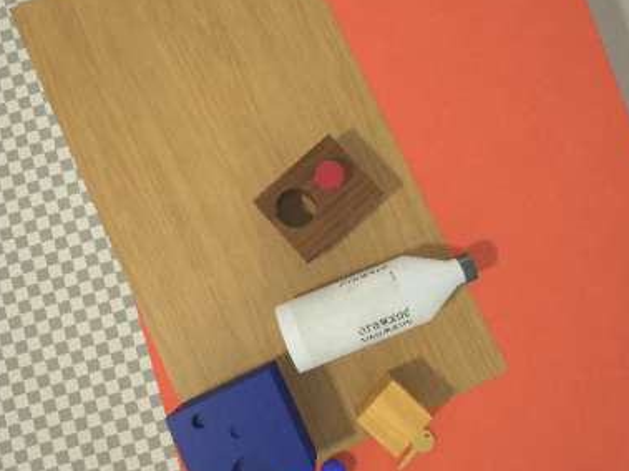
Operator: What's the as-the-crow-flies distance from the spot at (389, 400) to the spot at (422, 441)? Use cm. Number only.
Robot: 8
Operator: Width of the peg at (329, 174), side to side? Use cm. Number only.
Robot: 3
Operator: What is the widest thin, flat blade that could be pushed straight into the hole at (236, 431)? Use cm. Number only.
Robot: 1
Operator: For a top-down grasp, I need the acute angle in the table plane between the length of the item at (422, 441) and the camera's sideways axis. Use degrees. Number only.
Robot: 64
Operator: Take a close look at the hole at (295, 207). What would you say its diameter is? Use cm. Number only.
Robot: 4
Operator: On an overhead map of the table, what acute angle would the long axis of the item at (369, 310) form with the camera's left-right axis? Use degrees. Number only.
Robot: 22
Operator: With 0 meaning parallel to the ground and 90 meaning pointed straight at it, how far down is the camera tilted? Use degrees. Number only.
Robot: 85
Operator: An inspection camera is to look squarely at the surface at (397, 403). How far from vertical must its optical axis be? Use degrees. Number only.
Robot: 1
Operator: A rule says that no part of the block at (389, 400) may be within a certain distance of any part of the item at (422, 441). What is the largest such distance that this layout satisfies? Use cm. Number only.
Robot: 1
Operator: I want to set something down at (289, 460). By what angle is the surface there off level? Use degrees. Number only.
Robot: 0
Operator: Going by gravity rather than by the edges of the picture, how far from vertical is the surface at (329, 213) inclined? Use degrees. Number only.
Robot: 90
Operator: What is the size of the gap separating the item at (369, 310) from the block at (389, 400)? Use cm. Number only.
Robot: 4
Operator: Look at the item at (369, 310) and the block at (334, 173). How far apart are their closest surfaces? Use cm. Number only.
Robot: 3
